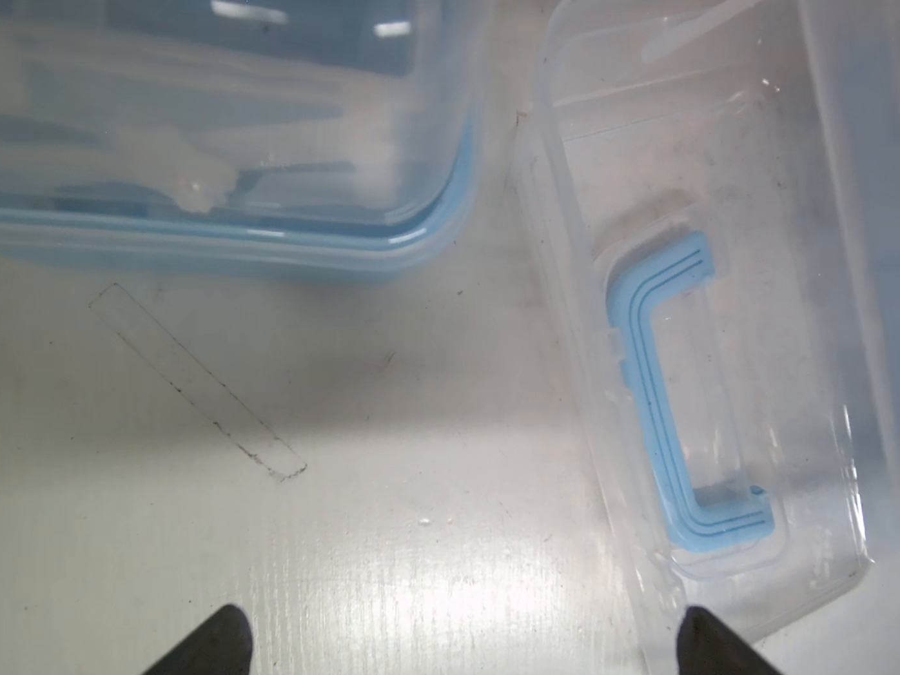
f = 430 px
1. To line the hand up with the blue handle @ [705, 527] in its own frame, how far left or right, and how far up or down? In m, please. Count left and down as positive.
-0.115, 0.063
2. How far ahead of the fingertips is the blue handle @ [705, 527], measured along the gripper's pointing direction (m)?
0.094
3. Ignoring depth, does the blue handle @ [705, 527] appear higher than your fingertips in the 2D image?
yes
